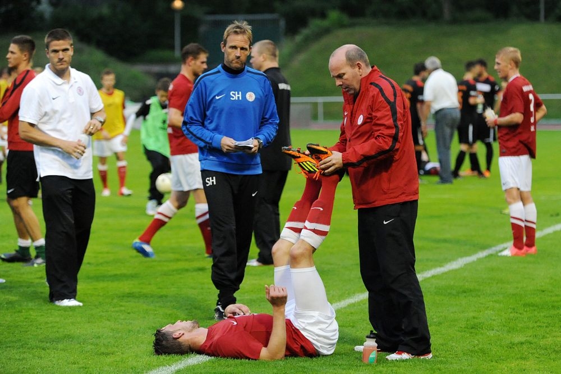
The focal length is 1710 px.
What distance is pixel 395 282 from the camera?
11437mm

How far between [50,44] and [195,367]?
466cm

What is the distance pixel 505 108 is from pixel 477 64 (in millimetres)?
17985

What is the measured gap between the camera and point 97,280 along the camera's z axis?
17703 millimetres

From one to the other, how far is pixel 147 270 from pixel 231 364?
7.46m

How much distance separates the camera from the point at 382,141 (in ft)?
36.1

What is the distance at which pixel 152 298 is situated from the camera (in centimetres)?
1595

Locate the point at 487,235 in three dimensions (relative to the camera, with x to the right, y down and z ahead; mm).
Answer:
(2779, 645, 22969)

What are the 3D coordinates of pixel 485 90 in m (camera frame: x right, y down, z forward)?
(4.58, -2.15, 38.12)

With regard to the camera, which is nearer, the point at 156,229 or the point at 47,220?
the point at 47,220

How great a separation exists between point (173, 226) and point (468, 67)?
46.4ft

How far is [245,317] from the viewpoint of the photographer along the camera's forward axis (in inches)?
459

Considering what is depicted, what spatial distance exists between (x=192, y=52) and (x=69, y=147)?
15.5 ft

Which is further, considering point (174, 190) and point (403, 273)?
point (174, 190)

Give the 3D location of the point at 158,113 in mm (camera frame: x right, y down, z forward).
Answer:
(-2002, -1210, 28031)

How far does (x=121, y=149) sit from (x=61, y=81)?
17739mm

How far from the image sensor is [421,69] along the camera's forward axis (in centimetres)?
3747

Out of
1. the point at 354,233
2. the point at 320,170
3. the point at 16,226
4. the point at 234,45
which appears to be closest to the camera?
the point at 320,170

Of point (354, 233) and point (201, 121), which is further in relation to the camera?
point (354, 233)

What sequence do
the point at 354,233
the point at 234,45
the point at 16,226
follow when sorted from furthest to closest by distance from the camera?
1. the point at 354,233
2. the point at 16,226
3. the point at 234,45

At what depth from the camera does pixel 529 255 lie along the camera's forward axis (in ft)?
64.3

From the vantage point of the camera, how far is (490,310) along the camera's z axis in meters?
14.5

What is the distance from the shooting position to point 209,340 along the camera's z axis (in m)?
11.7
